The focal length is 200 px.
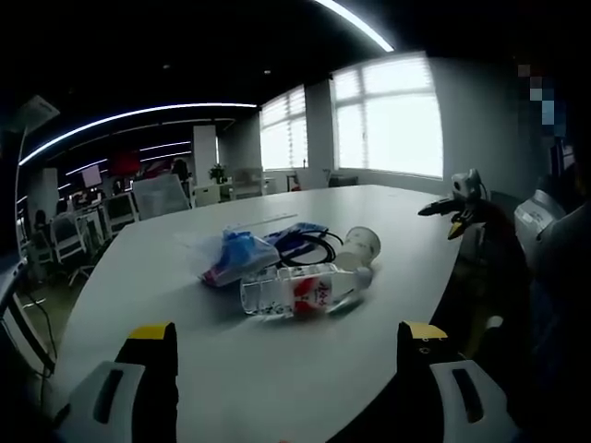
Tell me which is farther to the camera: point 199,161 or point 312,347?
point 199,161

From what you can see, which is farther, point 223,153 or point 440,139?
point 223,153

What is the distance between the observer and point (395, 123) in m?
2.039

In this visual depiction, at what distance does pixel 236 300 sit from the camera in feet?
0.904

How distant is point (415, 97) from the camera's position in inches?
65.26

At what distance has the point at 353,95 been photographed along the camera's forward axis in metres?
2.389

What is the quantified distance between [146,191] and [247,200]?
846mm

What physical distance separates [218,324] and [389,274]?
29.1cm

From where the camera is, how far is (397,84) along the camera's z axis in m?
1.761

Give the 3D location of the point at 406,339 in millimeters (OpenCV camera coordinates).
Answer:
(59, 54, 78)

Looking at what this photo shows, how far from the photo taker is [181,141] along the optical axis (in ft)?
16.638

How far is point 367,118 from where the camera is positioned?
92.62 inches

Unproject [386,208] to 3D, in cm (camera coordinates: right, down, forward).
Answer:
(43.9, -12.3, 83.5)

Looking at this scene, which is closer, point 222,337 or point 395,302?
point 222,337

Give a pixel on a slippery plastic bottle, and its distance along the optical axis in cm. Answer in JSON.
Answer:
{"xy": [300, 290], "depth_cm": 22.6}

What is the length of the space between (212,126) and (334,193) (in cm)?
562.8

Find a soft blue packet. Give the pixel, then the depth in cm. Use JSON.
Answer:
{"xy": [235, 256], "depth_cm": 23.9}

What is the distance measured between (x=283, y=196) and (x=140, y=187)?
108.8 centimetres

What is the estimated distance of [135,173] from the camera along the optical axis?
97.80 inches
